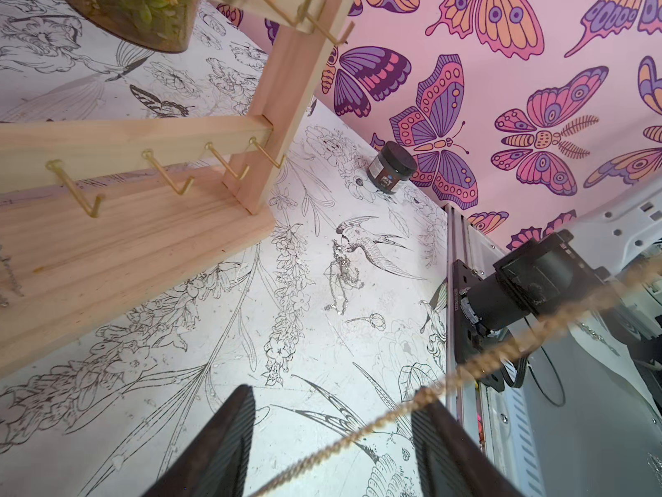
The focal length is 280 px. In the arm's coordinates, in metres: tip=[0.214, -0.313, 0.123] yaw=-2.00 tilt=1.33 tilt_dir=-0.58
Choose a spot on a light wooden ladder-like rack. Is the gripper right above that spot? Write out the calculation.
Light wooden ladder-like rack: pixel (168, 226)
Spot straight below the gripper: (233, 469)
Offset right in the image ≈ -0.093 m
Offset up in the image ≈ 0.134 m
Image right, in the arm's axes = (cos(yaw), sin(yaw)) = (cos(-2.00), sin(-2.00)) = (-0.416, -0.909)
Image up, in the arm's axes = (-sin(yaw), cos(yaw)) = (0.909, -0.416)
Move = offset right × image right + offset up × image up = -0.093 × (-0.416, -0.909) + 0.134 × (0.909, -0.416) = (0.160, 0.029) m
Goal = tip + move = (0.214, -0.313) + (0.160, 0.029) = (0.374, -0.284) m
Length of the move = √(0.160² + 0.029²) = 0.163 m
Lined up (within 0.02 m)? 0.163 ≥ 0.02, so no
